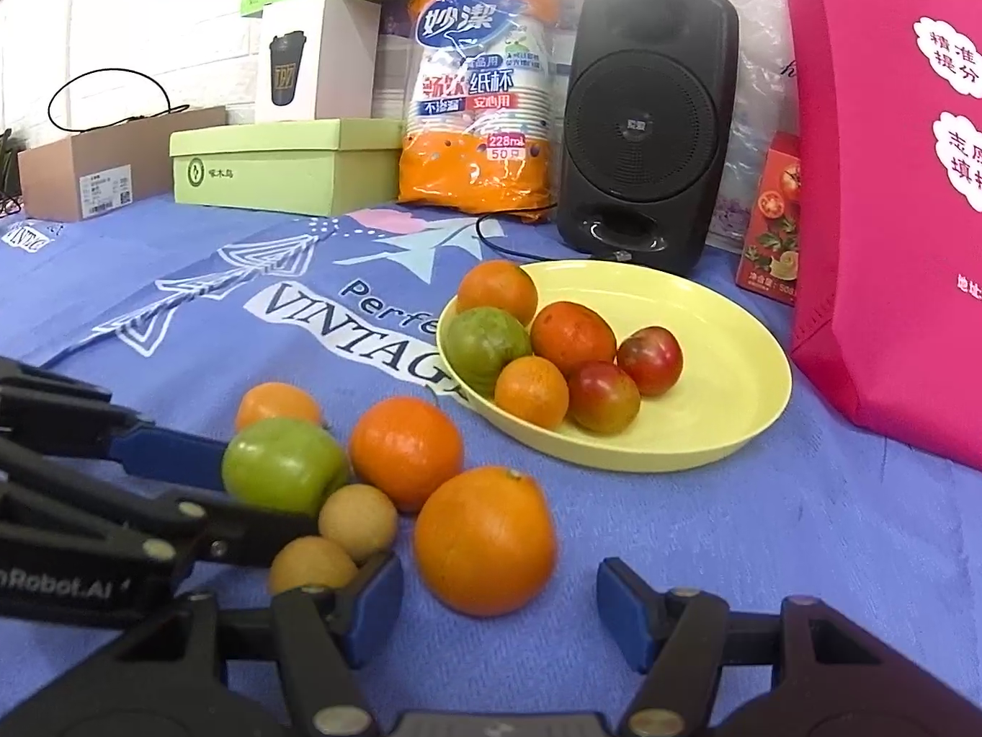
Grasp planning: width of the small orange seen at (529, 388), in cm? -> 3
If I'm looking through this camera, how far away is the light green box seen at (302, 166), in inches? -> 17
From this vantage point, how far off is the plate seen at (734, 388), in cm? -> 26
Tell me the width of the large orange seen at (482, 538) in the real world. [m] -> 0.04
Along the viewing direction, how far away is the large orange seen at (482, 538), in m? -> 0.14
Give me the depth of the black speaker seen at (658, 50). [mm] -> 298
